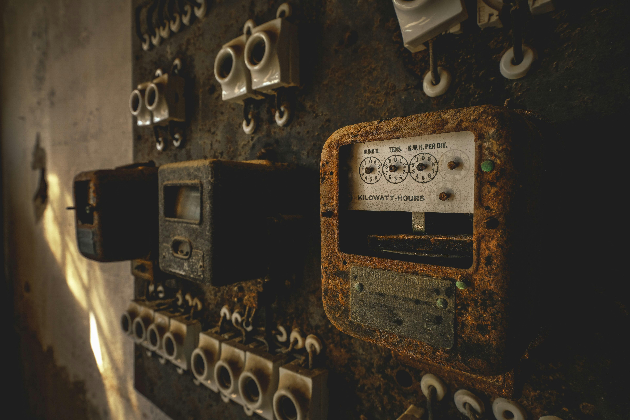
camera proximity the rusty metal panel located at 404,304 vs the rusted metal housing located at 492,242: the rusted metal housing
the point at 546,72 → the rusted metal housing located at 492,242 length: 179 millimeters
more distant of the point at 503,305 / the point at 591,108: the point at 591,108
